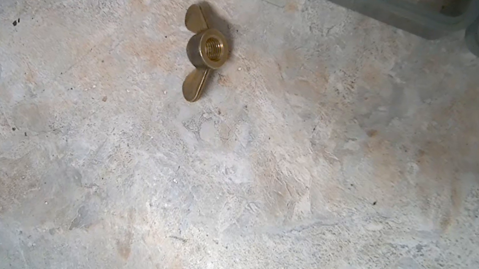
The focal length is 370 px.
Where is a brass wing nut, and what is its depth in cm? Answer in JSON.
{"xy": [208, 45], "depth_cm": 23.0}
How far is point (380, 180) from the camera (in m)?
0.20
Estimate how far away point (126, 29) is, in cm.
26.2
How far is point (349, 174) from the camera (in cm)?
21.1
